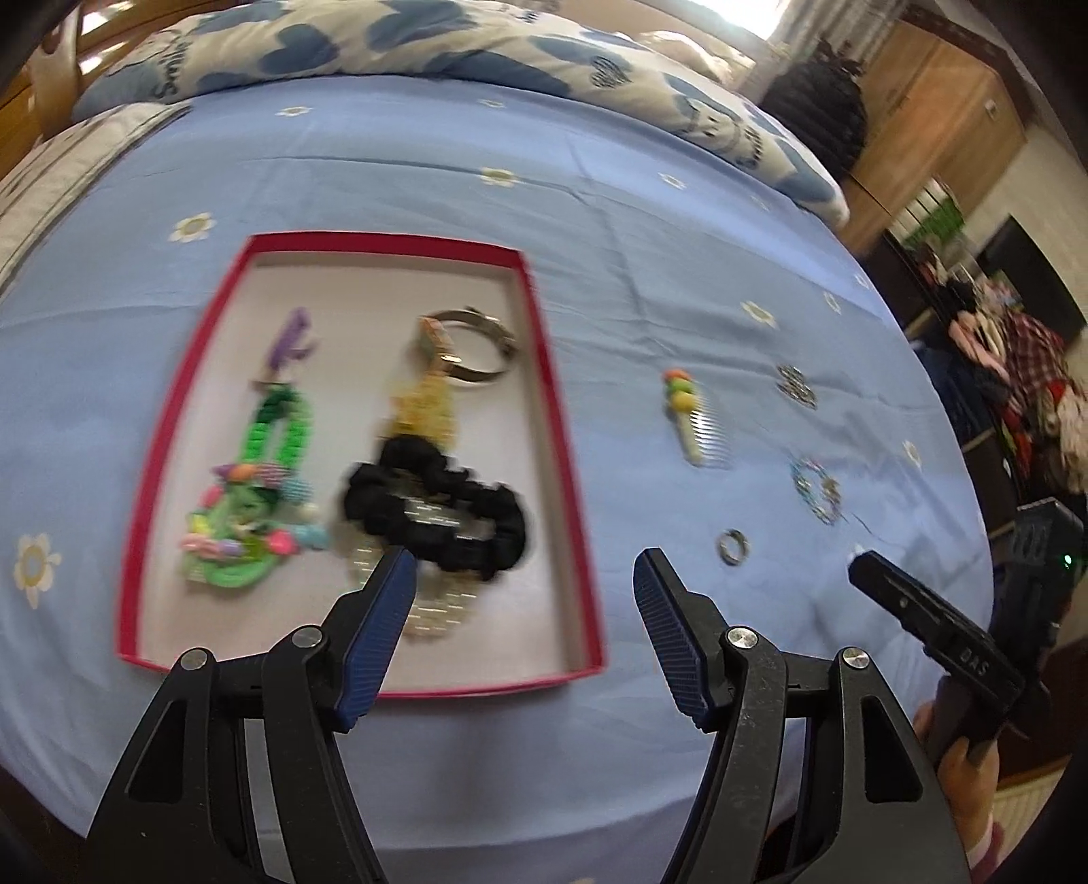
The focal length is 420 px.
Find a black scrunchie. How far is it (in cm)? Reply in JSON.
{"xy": [372, 504], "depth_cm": 16.8}
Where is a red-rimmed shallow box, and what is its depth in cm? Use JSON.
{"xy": [530, 630], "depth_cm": 18.7}
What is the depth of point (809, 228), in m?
0.76
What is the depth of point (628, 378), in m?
0.30
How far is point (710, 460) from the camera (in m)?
0.28
